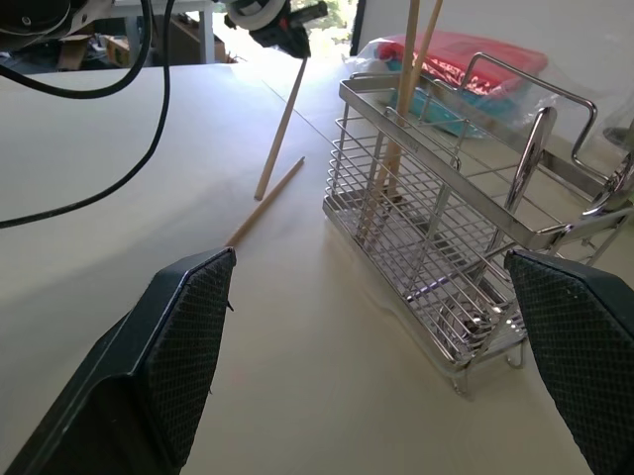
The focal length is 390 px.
How far is the spot at pixel (x=316, y=224) from me, looking through this camera in centimetres? Reply in plain English. It's roughly 39.0 cm from the lens.
How far back from the lens is the spot at pixel (x=385, y=286) in centimetres? Reply in plain English. Depth: 32.5 cm.
Guess how far the spot at pixel (x=571, y=422) is from the lens. In centimetres, please. Reply in plain English. Estimated at 7.5 cm.
depth from camera for the spot at pixel (x=288, y=28)
In centimetres, please. Reply in plain English. Maybe 34.8 cm.
Depth-wise, the spot at pixel (x=517, y=223) or the spot at pixel (x=379, y=64): which comes first? Reply in plain English. It's the spot at pixel (x=517, y=223).
Depth of the spot at pixel (x=139, y=307) from the viewer in centimetres? Reply in plain English. Around 6.8 cm.
